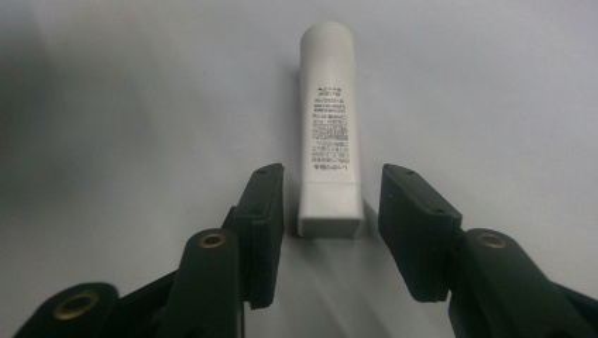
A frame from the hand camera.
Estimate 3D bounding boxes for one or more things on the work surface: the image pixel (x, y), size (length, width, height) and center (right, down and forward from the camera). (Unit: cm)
- white tube: [330, 203], [8.9, 2.1, 2.2], [1.1, -1.8, 11.9] cm

